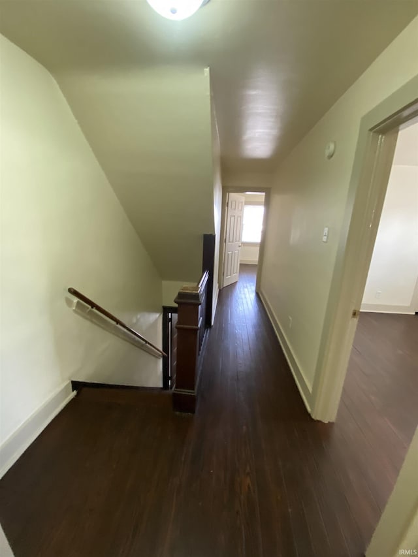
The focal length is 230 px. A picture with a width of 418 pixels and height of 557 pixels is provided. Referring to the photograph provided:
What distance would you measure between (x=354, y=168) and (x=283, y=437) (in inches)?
70.7

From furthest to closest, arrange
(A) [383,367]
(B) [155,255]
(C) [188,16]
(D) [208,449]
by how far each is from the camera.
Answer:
(B) [155,255] > (A) [383,367] > (D) [208,449] > (C) [188,16]

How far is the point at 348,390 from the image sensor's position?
2.09 m

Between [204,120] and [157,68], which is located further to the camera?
[204,120]

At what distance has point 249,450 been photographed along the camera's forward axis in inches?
57.9

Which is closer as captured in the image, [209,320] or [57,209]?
[57,209]

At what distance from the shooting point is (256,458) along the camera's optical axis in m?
1.42

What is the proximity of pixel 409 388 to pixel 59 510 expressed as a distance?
2.84m

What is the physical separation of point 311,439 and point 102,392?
5.29 feet

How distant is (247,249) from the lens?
7.73m

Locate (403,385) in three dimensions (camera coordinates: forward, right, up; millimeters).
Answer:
(2189, 1868, -1030)

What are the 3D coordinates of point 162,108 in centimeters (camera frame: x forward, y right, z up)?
(154, -31, 115)

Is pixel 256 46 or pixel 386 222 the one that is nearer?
pixel 256 46

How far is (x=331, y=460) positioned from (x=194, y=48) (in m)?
2.48

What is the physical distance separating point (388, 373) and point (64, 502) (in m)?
2.87

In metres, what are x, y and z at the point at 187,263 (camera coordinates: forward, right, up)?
(3.53, -0.34, 0.23)

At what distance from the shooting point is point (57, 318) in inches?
61.8

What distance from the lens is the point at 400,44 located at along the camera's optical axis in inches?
40.2

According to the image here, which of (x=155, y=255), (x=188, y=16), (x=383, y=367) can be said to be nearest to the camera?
(x=188, y=16)

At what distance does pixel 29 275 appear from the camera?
133cm

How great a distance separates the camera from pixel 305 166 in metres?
2.27

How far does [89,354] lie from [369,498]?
2142 millimetres

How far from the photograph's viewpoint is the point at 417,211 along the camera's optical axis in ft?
11.6
